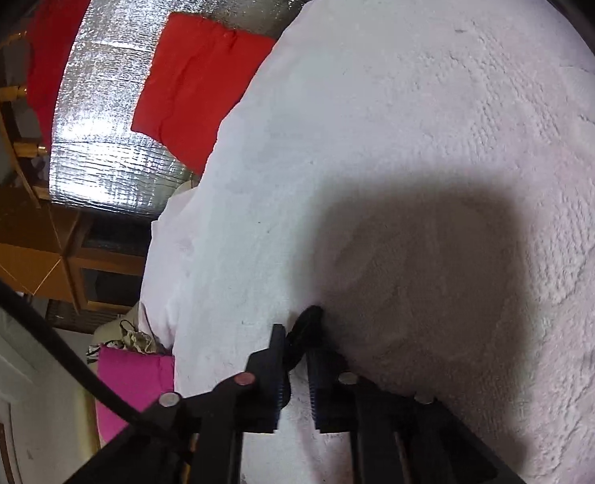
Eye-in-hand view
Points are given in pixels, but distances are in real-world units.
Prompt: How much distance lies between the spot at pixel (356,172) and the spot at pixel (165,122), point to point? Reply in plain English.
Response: Roughly 67.2 centimetres in a straight line.

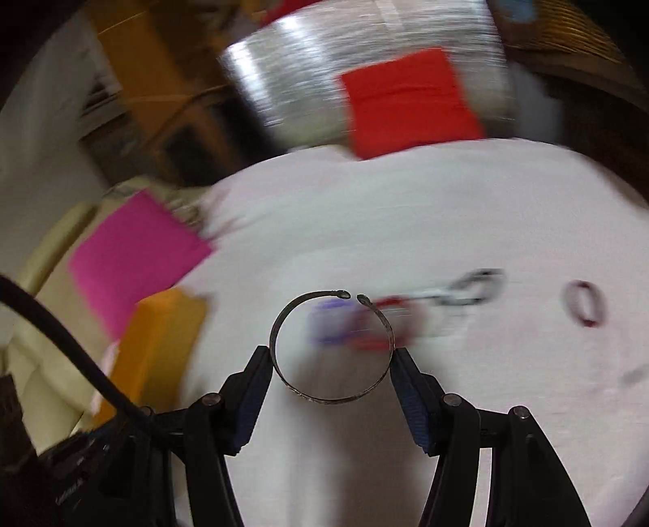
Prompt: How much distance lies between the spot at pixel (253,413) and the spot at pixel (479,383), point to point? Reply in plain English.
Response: Roughly 16.8 centimetres in a straight line.

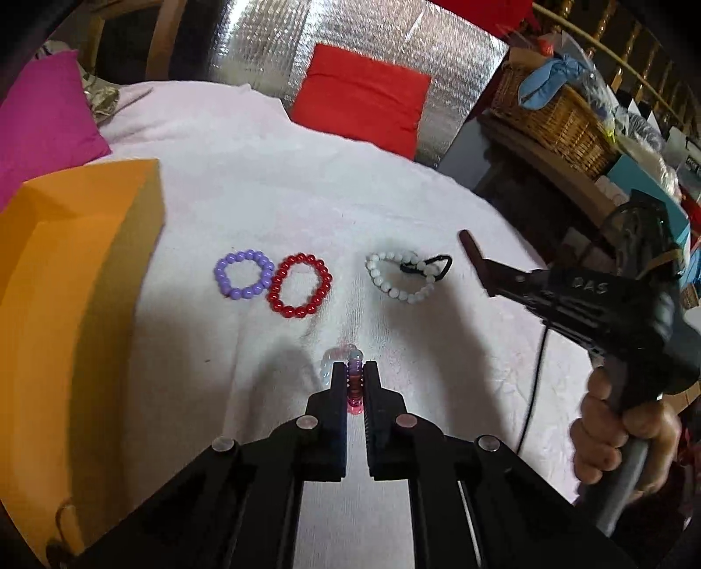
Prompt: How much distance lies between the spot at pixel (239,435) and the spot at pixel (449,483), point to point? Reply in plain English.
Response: Roughly 13.6 centimetres in a straight line.

